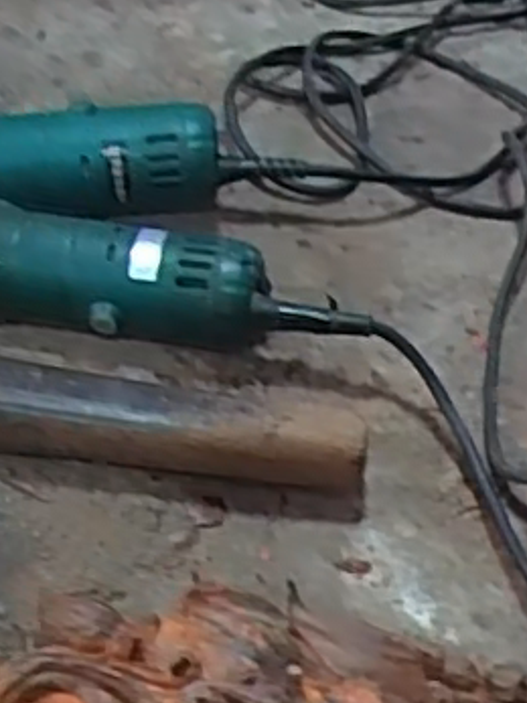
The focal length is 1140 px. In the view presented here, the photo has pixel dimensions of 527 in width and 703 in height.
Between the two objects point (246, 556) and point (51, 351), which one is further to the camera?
point (51, 351)

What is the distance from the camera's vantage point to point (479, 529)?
52.2cm

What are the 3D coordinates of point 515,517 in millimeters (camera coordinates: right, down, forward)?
(118, 77, 525)

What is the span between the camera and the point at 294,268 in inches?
24.96

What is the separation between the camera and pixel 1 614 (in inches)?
18.03

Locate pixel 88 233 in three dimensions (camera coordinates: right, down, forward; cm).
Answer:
(-8.4, -5.6, 55.5)

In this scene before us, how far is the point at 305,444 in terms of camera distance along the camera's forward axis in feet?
1.62

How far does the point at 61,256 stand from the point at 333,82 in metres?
0.28

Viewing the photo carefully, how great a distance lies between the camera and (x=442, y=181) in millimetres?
689

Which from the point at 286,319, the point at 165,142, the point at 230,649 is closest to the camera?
the point at 230,649

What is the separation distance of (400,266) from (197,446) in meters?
0.20

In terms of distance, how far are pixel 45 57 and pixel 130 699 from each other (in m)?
0.60

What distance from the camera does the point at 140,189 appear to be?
615 mm

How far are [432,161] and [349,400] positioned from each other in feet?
0.70

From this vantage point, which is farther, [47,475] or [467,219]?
[467,219]

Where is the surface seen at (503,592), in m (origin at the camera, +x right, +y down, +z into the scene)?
(0.106, 0.106, 0.494)

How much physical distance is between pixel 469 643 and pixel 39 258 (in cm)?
27.0

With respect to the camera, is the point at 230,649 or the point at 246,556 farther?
the point at 246,556

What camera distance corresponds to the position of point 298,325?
555mm

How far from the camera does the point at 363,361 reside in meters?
0.58

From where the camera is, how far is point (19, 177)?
1.993 feet

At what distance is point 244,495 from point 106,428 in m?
0.07

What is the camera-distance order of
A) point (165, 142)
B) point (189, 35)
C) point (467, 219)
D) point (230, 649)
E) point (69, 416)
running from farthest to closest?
point (189, 35) > point (467, 219) > point (165, 142) > point (69, 416) > point (230, 649)
